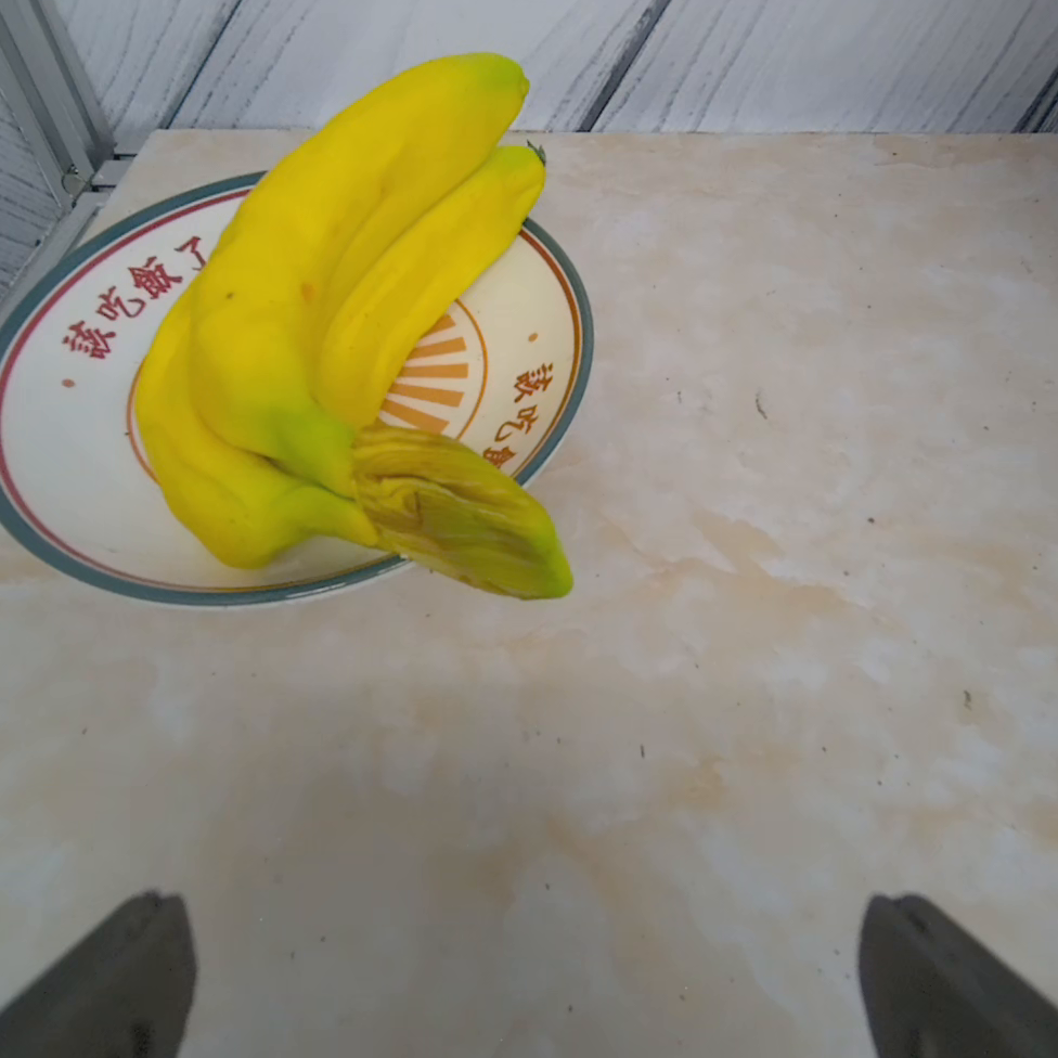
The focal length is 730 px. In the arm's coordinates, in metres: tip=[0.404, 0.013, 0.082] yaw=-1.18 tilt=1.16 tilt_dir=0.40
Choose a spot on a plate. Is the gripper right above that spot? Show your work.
Plate: at (494, 372)
Where the gripper would land: (507, 1005)
Gap right in the picture ≈ -0.003 m
Gap up in the picture ≈ 0.170 m
Picture right, in the arm's axes = (cos(yaw), sin(yaw)) = (cos(-1.18), sin(-1.18)) = (0.381, -0.925)
Picture up, in the arm's axes = (-sin(yaw), cos(yaw)) = (0.925, 0.381)
Move = gap right × picture right + gap up × picture up = -0.003 × (0.381, -0.925) + 0.170 × (0.925, 0.381) = (0.156, 0.068) m
Goal = tip + move = (0.404, 0.013) + (0.156, 0.068) = (0.560, 0.081) m
Distance to move = √(0.156² + 0.068²) = 0.170 m
Lined up (within 0.02 m)? 0.170 ≥ 0.02, so no
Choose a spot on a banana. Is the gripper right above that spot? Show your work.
Banana: at (437, 259)
Where the gripper would land: (507, 1005)
Gap right in the picture ≈ -0.022 m
Gap up in the picture ≈ 0.191 m
Picture right, in the arm's axes = (cos(yaw), sin(yaw)) = (cos(-1.18), sin(-1.18)) = (0.381, -0.925)
Picture up, in the arm's axes = (-sin(yaw), cos(yaw)) = (0.925, 0.381)
Move = gap right × picture right + gap up × picture up = -0.022 × (0.381, -0.925) + 0.191 × (0.925, 0.381) = (0.168, 0.093) m
Goal = tip + move = (0.404, 0.013) + (0.168, 0.093) = (0.572, 0.106) m
Distance to move = √(0.168² + 0.093²) = 0.192 m
Lined up (within 0.02 m)? 0.192 ≥ 0.02, so no
